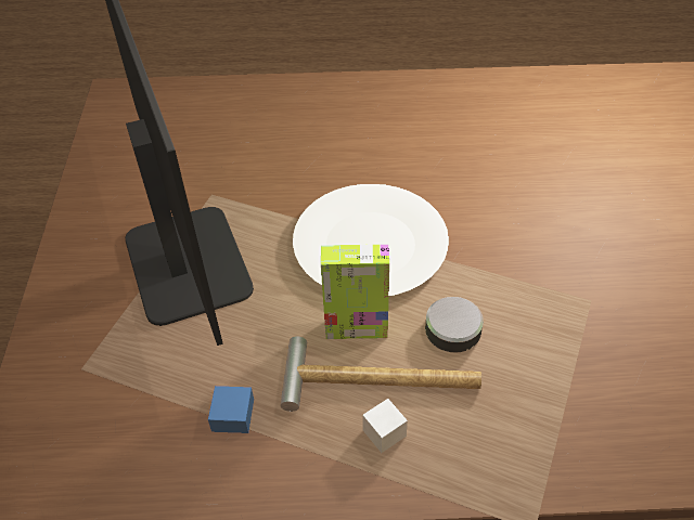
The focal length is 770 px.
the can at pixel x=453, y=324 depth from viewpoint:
113 centimeters
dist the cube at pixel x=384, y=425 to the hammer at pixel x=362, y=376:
10 centimeters
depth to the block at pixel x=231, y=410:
105 centimeters
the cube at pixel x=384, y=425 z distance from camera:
102 centimeters
